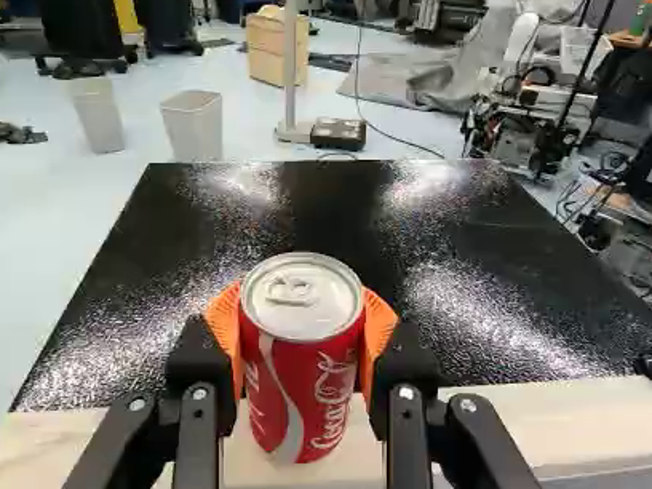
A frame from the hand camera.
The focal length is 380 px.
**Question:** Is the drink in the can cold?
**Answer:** I can't tell the drink's temperature from the photo.

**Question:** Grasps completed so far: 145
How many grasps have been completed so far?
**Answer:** 145 grasps

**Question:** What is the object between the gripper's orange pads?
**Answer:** A Coca-Cola can is between the orange pads.

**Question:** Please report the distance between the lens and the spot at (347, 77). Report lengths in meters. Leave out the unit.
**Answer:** 3.9

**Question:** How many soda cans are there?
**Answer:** There is one soda can.

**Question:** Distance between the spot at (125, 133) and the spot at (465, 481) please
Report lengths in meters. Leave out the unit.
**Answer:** 3.0

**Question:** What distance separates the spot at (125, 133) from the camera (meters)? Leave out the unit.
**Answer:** 2.6

